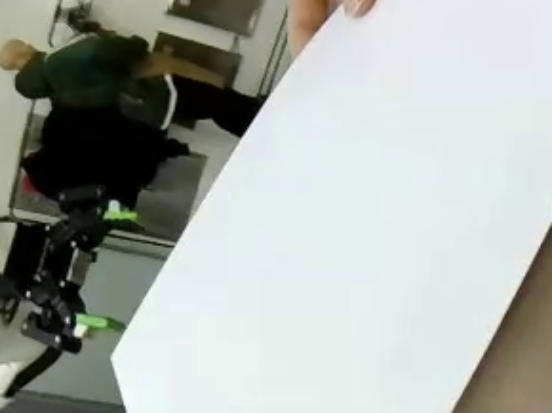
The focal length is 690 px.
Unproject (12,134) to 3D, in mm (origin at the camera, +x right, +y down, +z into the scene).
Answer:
(-1643, -484, 4083)

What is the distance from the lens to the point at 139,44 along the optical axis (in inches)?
131.18

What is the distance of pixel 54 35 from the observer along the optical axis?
12.686 feet

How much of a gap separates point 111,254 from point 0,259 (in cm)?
388.8

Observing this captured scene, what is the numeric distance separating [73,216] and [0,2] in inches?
143.78

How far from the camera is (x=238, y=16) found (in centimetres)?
406.6

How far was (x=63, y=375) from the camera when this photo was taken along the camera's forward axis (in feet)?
14.513

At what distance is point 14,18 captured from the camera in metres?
3.784

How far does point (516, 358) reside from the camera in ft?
1.643

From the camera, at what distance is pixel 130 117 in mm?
3485

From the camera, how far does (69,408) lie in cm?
454.4

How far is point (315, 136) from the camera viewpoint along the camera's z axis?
27.9 cm

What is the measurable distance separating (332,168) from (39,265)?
42.6cm

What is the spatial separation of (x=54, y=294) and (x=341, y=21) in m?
0.389

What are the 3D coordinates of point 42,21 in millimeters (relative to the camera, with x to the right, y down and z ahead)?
(-1378, -1118, 3836)

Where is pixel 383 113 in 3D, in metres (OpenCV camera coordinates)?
(0.038, -0.034, 0.243)
